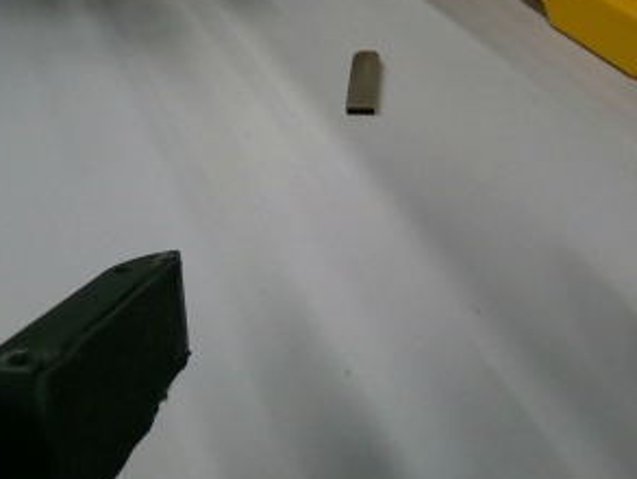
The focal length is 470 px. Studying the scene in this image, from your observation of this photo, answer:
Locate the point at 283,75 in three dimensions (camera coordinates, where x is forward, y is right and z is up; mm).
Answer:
(218, -15, 75)

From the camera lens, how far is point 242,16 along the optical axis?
24.8 centimetres

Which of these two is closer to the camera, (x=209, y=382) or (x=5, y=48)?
(x=209, y=382)

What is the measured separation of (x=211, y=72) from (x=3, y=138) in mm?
95

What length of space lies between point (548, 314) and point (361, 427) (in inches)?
2.59

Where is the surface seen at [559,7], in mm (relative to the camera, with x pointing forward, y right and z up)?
(203, 110, 106)

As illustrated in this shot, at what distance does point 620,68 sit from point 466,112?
73mm

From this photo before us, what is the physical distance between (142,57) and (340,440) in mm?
204

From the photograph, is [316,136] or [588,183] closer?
[588,183]

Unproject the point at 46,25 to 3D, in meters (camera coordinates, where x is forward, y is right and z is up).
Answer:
(0.269, -0.146, 0.117)

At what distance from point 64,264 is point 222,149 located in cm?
7.2

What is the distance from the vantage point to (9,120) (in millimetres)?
227

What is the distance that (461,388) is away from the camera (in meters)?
0.132

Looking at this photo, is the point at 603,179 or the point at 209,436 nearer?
the point at 209,436

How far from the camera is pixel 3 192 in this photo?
20.2cm

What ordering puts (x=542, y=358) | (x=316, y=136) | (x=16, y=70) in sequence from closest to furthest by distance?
(x=542, y=358) < (x=316, y=136) < (x=16, y=70)

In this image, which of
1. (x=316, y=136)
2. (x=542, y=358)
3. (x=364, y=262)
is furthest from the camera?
(x=316, y=136)

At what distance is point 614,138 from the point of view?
170 mm

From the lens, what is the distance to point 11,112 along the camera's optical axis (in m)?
0.230

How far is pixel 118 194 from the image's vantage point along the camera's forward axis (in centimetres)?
19.3

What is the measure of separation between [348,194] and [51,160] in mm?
129

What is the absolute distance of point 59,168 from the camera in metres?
0.205

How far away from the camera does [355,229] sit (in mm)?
167
